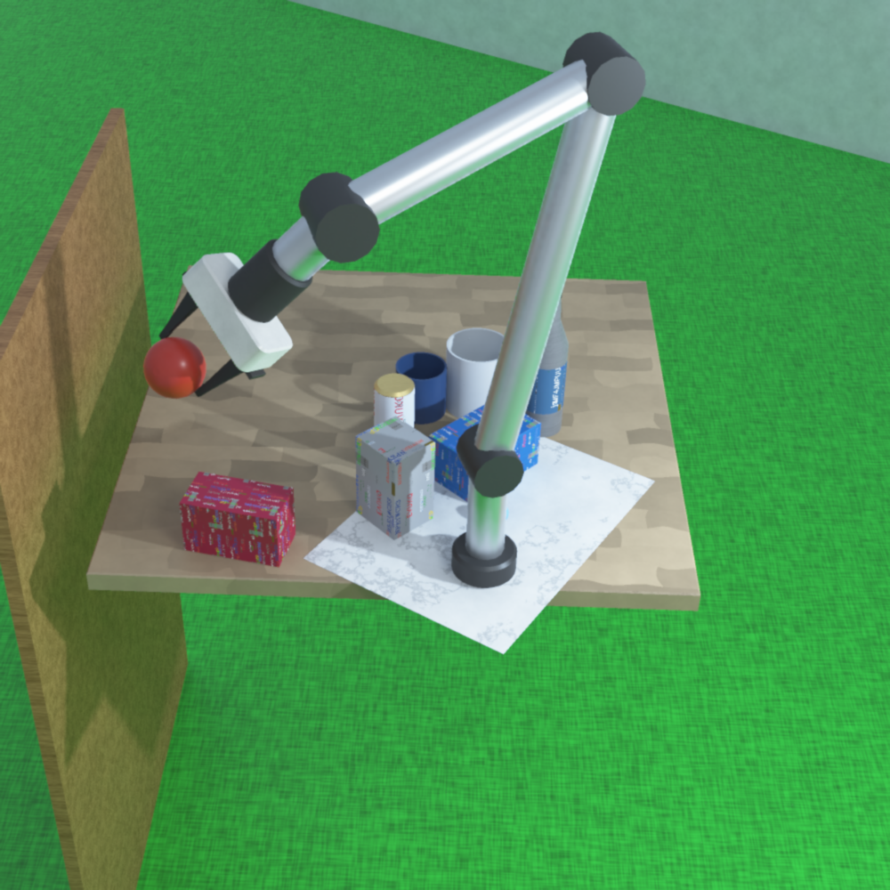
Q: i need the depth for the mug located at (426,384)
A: 1.99 metres from the camera.
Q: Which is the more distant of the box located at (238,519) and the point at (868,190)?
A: I think the point at (868,190).
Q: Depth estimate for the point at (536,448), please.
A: About 1.94 metres from the camera.
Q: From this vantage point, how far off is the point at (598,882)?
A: The point at (598,882) sits about 2.55 metres away.
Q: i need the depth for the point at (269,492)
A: 1.78 metres from the camera.
